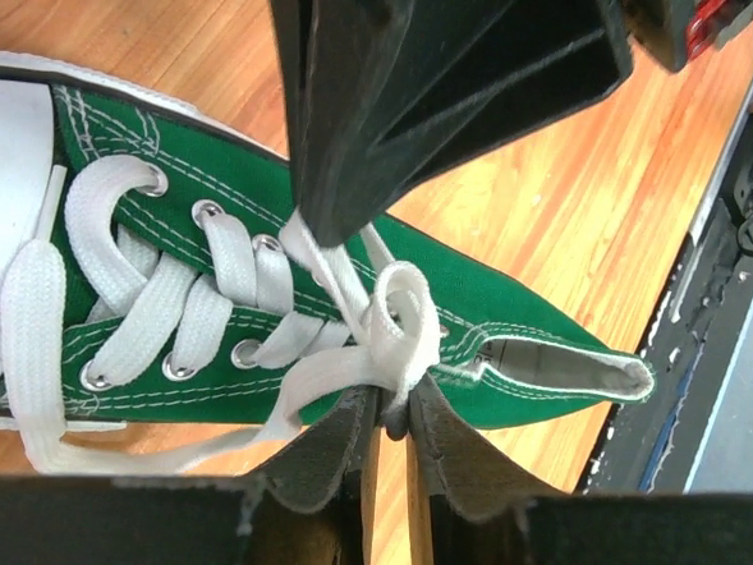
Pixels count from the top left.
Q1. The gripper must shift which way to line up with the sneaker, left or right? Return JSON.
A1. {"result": "left"}

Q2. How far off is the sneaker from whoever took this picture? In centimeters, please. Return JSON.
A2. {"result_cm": 12.1}

